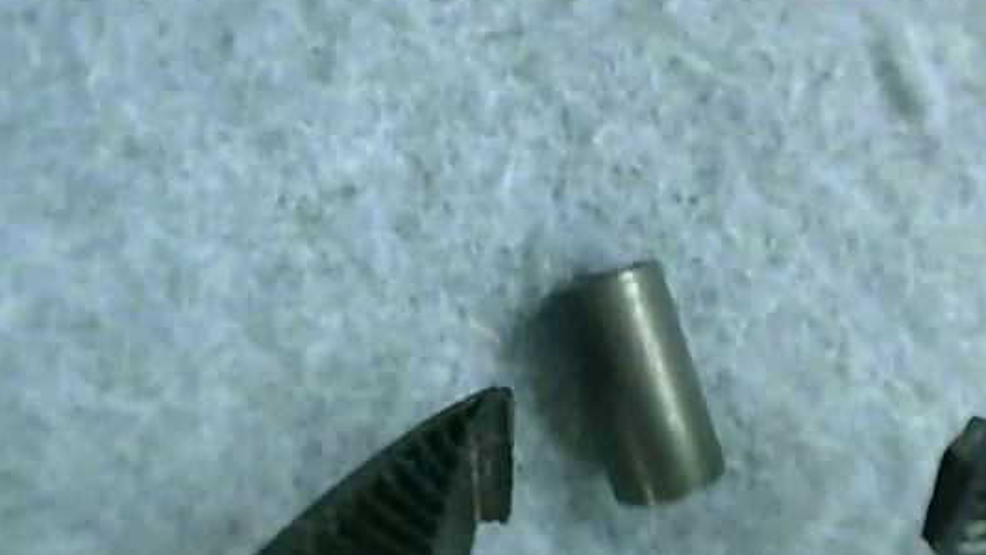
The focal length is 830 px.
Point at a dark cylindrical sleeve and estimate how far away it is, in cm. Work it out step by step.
Pixel: (642, 385)
Endpoints: (602, 273), (676, 498)
Size in the image = sqrt((676 - 602)^2 + (498 - 273)^2) = 237 px
Real size ≈ 3.4 cm
Depth = focal length * real size / size in the image = 830 * 3.4 / 237 = 11.9 cm
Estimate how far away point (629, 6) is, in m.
0.135
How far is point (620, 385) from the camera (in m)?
0.120
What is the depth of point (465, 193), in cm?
13.4
